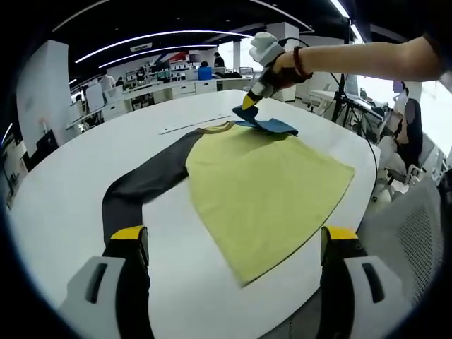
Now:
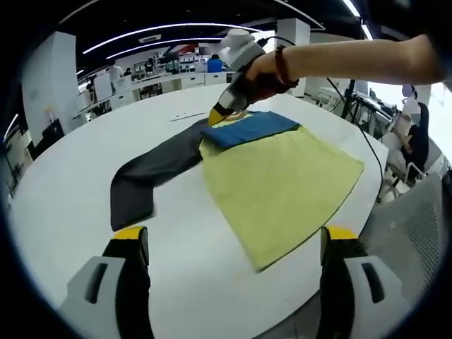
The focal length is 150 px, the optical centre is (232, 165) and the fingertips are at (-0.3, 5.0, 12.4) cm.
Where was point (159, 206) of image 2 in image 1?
[149, 224]
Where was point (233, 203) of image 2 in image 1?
[219, 219]
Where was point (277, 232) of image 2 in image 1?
[263, 246]
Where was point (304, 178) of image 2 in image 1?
[291, 189]
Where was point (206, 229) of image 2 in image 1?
[193, 246]
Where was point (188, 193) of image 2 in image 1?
[175, 211]
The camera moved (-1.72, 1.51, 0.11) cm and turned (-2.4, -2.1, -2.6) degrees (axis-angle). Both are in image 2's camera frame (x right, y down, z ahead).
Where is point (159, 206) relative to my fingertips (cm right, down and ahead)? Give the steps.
Same point in image 1: (149, 224)
Lens distortion: too large to triangulate
Estimated depth ~ 20.8 cm
Right of the camera ~ -11.4 cm
Down from the camera ~ 6.4 cm
Offset = (right, down, depth) - fingertips = (-11.4, 6.4, 20.8) - (-0.3, 5.0, 12.4) = (-11.1, 1.4, 8.4) cm
Would the fingertips close on that exact spot? no
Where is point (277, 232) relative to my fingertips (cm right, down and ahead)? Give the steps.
Same point in image 1: (263, 246)
Lens distortion: too large to triangulate
Estimated depth ~ 17.7 cm
Right of the camera ~ 6.0 cm
Down from the camera ~ 8.8 cm
Offset = (right, down, depth) - fingertips = (6.0, 8.8, 17.7) - (-0.3, 5.0, 12.4) = (6.3, 3.8, 5.3) cm
Would the fingertips close on that exact spot? no
